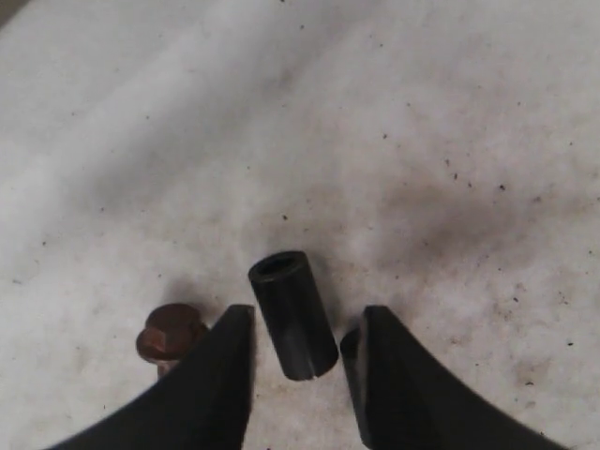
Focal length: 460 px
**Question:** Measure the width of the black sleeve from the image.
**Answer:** 0.7 in.

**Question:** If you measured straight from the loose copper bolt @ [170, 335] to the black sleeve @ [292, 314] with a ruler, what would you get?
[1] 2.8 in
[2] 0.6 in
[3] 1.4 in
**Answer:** [3]

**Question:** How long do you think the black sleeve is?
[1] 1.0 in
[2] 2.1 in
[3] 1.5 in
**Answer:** [3]

